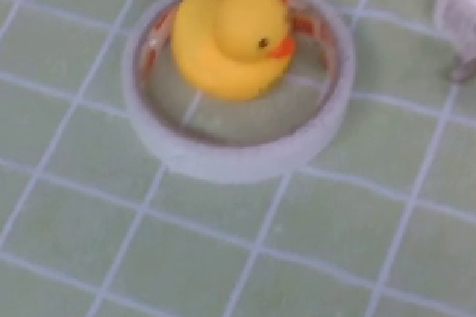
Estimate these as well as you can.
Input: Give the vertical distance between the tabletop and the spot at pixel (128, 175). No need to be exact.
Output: approx. 0 centimetres
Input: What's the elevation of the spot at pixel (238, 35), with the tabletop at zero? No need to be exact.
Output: approx. 3 centimetres
